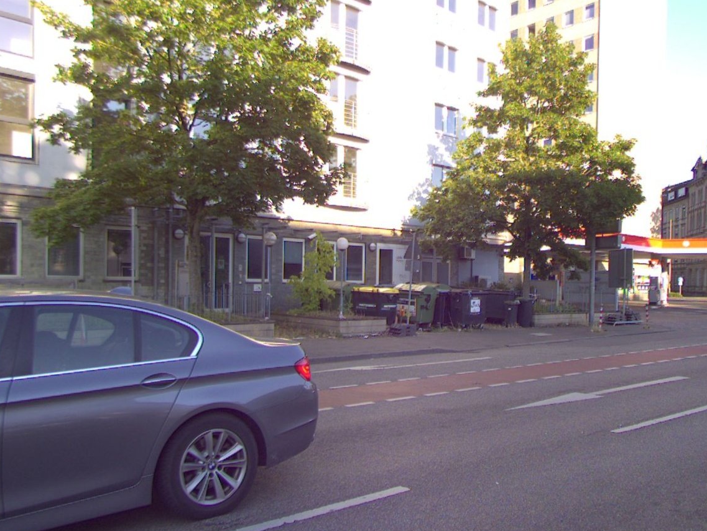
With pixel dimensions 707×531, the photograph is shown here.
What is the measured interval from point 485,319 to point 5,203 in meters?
16.1

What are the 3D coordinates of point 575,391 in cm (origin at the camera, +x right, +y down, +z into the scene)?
(322, 176, 871)

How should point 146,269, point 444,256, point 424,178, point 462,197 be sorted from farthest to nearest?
1. point 424,178
2. point 444,256
3. point 462,197
4. point 146,269

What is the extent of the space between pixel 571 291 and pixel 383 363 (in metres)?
18.3

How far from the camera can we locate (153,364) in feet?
12.8

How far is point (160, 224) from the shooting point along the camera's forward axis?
67.2ft

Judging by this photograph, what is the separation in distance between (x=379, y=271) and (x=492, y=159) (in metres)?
7.08

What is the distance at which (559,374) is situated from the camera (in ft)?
34.8

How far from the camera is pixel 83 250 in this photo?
62.4 ft

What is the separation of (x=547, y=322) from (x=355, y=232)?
808cm

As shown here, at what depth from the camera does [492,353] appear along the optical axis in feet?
48.4

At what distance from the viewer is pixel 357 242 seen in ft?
84.6

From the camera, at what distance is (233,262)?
22.2 m

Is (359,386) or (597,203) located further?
(597,203)

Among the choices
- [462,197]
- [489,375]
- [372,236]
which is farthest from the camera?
[372,236]

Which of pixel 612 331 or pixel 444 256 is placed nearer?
pixel 612 331

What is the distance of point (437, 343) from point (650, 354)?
5.37 m

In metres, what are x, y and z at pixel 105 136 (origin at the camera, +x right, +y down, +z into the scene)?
(-5.55, -2.79, 14.42)

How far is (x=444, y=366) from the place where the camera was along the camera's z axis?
39.1ft

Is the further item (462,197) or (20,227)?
(462,197)

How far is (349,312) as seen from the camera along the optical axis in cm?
1846

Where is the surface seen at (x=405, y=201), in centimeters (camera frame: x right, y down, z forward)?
(236, -274, 2739)

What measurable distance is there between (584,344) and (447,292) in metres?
5.37
